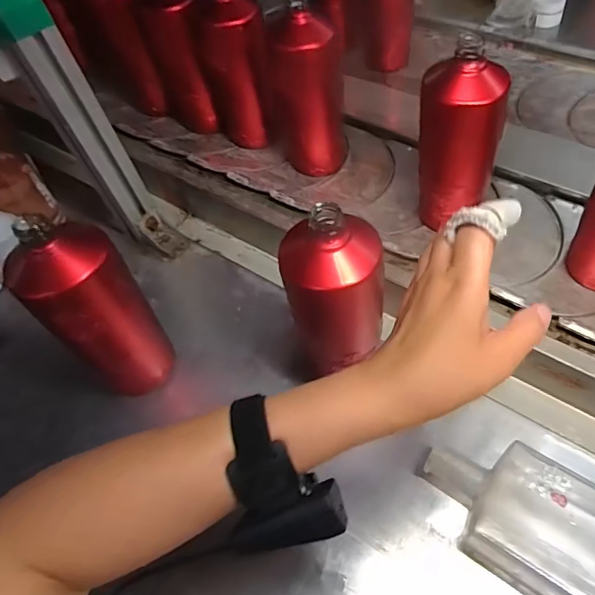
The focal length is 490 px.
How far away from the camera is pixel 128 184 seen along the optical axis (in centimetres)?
62.4

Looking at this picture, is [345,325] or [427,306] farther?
[345,325]

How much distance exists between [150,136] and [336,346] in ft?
1.728

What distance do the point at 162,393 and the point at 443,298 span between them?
0.357 meters

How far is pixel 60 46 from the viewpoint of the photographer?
50.5cm

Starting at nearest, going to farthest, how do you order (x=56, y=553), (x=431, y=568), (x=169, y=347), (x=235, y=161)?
(x=56, y=553) < (x=431, y=568) < (x=169, y=347) < (x=235, y=161)

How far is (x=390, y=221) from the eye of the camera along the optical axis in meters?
0.602

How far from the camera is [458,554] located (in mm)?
396

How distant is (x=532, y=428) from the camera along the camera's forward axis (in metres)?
0.445

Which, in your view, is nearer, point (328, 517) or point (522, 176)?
point (328, 517)

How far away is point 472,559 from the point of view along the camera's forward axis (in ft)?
1.282

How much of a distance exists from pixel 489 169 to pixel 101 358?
43.0cm

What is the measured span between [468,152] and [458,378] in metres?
0.296

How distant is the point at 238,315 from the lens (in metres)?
0.588

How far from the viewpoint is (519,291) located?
501 millimetres

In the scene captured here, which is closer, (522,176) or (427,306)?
(427,306)

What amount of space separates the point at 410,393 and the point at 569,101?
0.615 m

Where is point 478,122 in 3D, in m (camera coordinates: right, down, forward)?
(0.177, -0.171, 0.457)

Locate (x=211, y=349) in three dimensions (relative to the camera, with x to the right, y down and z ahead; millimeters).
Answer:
(-94, 59, 566)

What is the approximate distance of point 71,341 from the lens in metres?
0.435

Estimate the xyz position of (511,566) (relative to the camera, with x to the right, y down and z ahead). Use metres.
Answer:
(0.164, 0.206, 0.354)

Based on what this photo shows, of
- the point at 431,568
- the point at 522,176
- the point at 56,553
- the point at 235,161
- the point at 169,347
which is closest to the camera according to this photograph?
the point at 56,553

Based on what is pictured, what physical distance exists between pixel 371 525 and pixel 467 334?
23.5 cm
